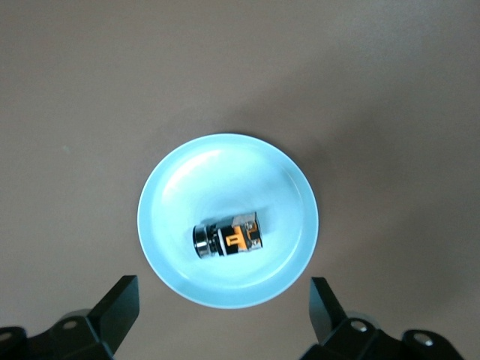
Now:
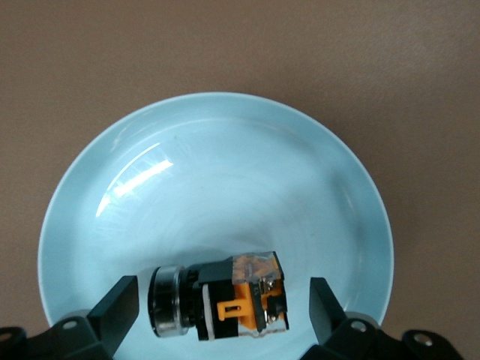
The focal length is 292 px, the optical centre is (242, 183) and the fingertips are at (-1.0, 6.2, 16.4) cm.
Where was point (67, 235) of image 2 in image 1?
[148, 214]
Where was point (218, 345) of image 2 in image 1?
[229, 258]
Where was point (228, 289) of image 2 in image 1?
[230, 230]
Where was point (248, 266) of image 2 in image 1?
[241, 219]
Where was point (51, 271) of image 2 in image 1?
[143, 232]
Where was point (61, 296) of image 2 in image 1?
[149, 245]
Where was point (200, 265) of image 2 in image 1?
[216, 222]
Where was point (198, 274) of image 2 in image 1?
[215, 225]
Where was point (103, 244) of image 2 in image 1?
[166, 217]
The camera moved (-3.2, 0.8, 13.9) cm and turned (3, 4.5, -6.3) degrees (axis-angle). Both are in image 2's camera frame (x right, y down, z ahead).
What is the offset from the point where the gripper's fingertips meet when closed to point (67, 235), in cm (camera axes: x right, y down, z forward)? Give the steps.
In image 1: (148, 214)
Lens distortion: small
Corrected for the turn = (148, 214) rotated by (-3, -4.5, 6.3) degrees = (118, 218)
Parallax in x = 118 - 67 = 51 px
Pixels from centre = 118 - 242 = -124 px
Depth = (focal length · move right - pixels from centre · move ahead) / parallax = (292 · (-3.2) - (-124) · 13.9) / 51 = (-934.4 - (-1723.6)) / 51 = 789.2 / 51 = 15.5 cm
Right of the camera ≈ -9.5 cm
Down from the camera ≈ 2.8 cm
Offset = (right, down, depth) - fingertips = (-9.5, 2.8, 15.5) - (-1.0, 6.2, 16.4) = (-8.5, -3.4, -0.9) cm
Between the fingers? no
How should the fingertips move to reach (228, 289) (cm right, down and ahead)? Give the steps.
In image 1: (230, 230)
Lens distortion: small
Corrected for the turn = (230, 230) rotated by (-3, -4.5, 6.3) degrees = (201, 243)
Parallax in y = 243 - 289 = -46 px
Pixels from centre = 243 - 183 = 60 px
Depth = (focal length · move down - pixels from centre · move ahead) / parallax = (292 · 0.8 - 60 · 13.9) / (-46) = (233.6 - 834) / (-46) = -600.4 / (-46) = 13.1 cm
Right of the camera = (x - centre x) · depth / focal length = (228 - 242) · 13.1 / 292 = -0.6 cm
Down from the camera = (y - centre y) · depth / focal length = (289 - 183) · 13.1 / 292 = 4.8 cm
Offset = (right, down, depth) - fingertips = (-0.6, 4.8, 13.1) - (-1.0, 6.2, 16.4) = (0.4, -1.4, -3.3) cm
Between the fingers? maybe
